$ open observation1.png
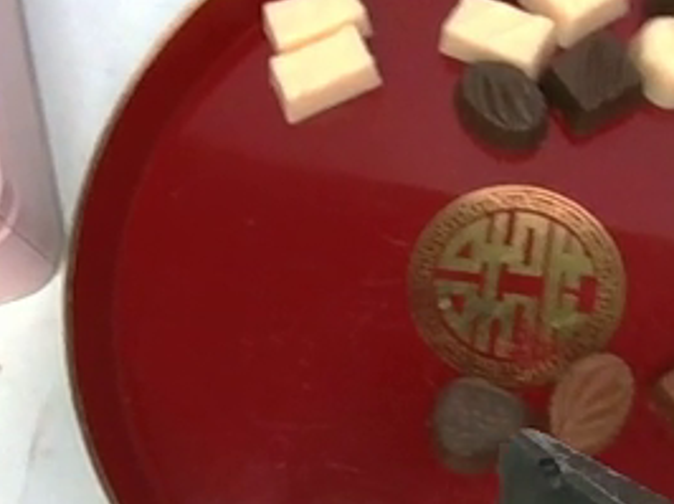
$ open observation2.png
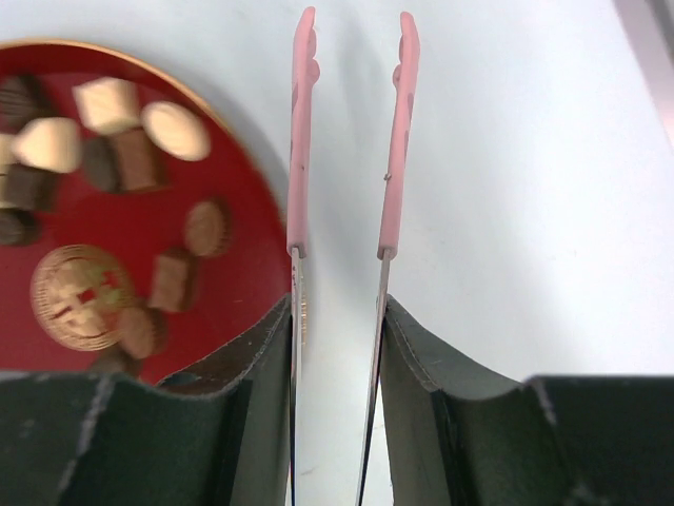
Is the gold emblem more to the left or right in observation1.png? Right
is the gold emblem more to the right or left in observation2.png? Left
